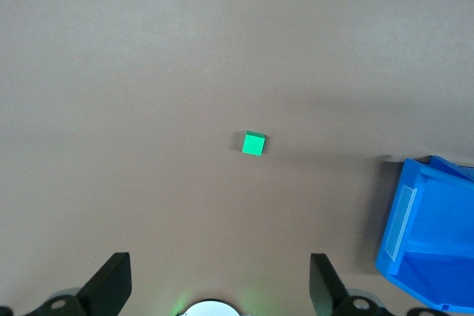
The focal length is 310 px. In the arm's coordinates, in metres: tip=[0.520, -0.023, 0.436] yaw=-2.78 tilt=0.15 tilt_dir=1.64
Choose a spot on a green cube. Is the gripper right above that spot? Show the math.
Green cube: at (254, 139)
Spot straight below the gripper: (244, 139)
Offset right in the image ~ 0.020 m
Offset up in the image ~ 0.001 m
Image right, in the arm's axes = (cos(yaw), sin(yaw)) = (cos(-2.78), sin(-2.78)) = (-0.935, -0.354)
Image up, in the arm's axes = (-sin(yaw), cos(yaw)) = (0.354, -0.935)
Move = offset right * image right + offset up * image up = 0.020 * (-0.935, -0.354) + 0.001 * (0.354, -0.935) = (-0.018, -0.008) m
New position = tip + move = (0.520, -0.023) + (-0.018, -0.008) = (0.502, -0.031) m
Length of the move = sqrt((-0.018)**2 + (-0.008)**2) = 0.01970 m
Lined up (within 0.02 m)? 0.01970 < 0.02, so yes
